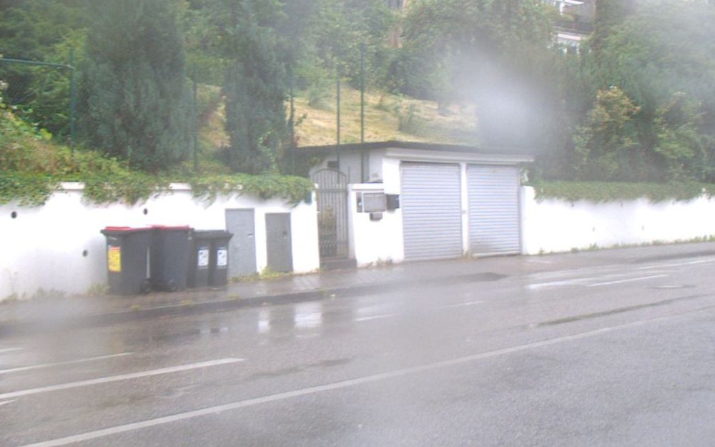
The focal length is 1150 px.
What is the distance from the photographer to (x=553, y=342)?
36.5 ft

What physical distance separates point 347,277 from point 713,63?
27696 millimetres

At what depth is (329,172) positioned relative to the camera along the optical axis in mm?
25988

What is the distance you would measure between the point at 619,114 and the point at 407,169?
381 inches

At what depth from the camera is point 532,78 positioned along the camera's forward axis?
99.1 feet

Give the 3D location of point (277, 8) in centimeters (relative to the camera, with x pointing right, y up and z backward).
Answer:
(-167, 426, -2387)

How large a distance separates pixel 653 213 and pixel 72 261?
21.3 metres

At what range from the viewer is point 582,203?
103ft

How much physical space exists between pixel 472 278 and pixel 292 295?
17.1 feet

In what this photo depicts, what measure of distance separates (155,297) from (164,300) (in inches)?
21.4

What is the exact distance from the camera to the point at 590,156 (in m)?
31.4

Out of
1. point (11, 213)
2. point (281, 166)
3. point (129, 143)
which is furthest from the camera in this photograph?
point (281, 166)

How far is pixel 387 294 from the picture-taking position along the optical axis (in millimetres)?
24634

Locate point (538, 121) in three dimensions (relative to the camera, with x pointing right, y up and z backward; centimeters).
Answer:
(468, 252, -2991)

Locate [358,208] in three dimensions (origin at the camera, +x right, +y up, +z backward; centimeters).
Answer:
(1, 30, -2406)

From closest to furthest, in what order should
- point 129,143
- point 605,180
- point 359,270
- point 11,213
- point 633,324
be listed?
point 633,324
point 11,213
point 129,143
point 359,270
point 605,180

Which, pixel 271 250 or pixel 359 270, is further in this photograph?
pixel 359 270

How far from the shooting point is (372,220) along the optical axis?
80.2ft

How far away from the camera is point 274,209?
21.8 metres

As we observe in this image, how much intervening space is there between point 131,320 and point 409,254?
10.7 metres

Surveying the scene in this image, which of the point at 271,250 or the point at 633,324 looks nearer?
the point at 633,324

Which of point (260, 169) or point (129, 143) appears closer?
point (129, 143)

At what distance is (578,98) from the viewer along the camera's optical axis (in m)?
31.4
